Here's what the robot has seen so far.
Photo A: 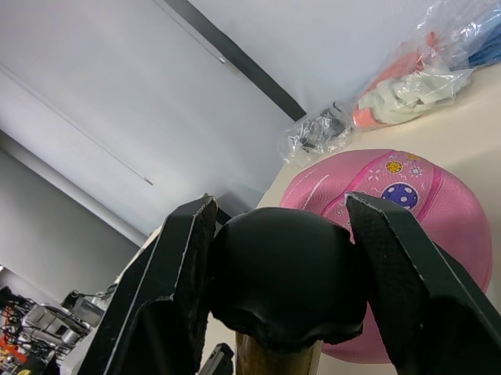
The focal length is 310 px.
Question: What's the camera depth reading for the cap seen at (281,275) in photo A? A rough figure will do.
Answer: 0.07 meters

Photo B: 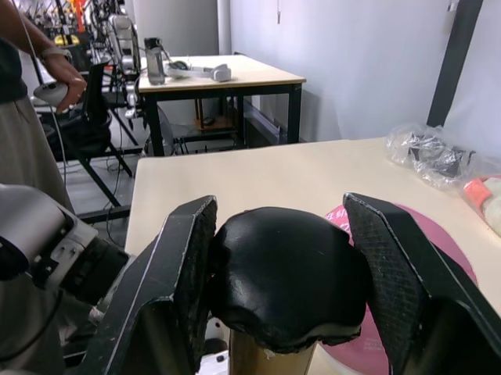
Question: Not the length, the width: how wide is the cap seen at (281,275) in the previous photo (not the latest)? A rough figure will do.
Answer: 0.04 meters

